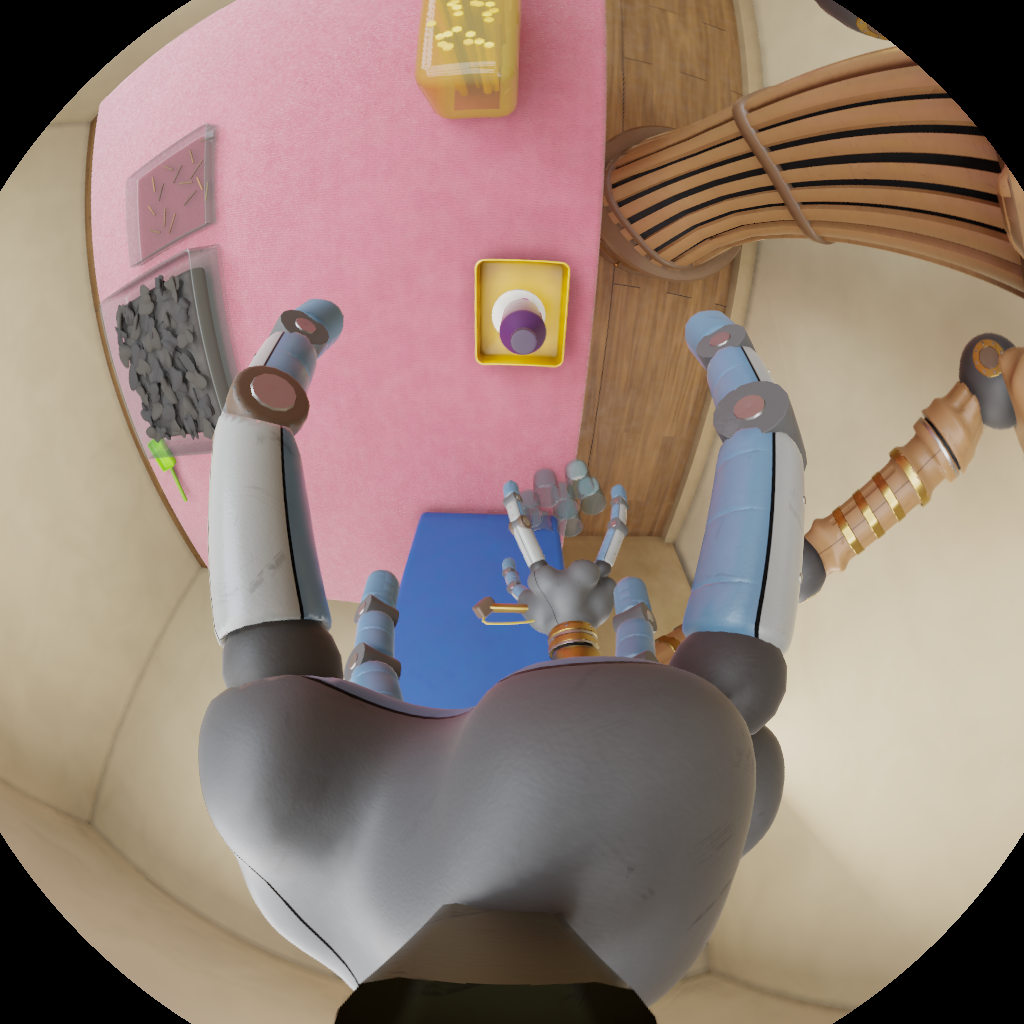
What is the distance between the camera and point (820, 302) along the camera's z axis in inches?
29.72

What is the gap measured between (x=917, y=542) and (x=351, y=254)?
4.901 feet

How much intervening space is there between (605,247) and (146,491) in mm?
3308

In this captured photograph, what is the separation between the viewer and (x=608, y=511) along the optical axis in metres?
1.981

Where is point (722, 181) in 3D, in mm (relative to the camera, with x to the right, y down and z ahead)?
(528, -828, 530)

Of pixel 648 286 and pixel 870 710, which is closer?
pixel 870 710

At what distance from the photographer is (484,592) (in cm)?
80.7

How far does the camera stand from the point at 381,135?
419 mm

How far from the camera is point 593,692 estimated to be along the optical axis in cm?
3.1

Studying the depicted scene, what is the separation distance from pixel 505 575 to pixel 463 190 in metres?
0.748

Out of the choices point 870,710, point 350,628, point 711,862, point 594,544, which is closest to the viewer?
point 711,862

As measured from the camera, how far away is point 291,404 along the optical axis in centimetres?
7.3

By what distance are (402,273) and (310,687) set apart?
0.817m

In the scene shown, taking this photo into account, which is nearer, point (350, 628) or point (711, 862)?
point (711, 862)

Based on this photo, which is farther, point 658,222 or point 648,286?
point 648,286

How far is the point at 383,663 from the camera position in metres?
0.151

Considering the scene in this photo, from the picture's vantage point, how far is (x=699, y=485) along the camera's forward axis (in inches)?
69.62

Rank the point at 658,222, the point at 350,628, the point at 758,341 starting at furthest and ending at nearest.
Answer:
the point at 350,628
the point at 758,341
the point at 658,222

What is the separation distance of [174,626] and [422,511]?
2769mm

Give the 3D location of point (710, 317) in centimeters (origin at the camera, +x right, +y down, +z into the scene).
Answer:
(7.4, -7.2, 10.8)

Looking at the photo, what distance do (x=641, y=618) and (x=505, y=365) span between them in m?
0.707

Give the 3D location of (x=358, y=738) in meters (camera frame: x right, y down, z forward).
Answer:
(-0.021, 0.031, 0.040)

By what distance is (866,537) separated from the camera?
0.334m
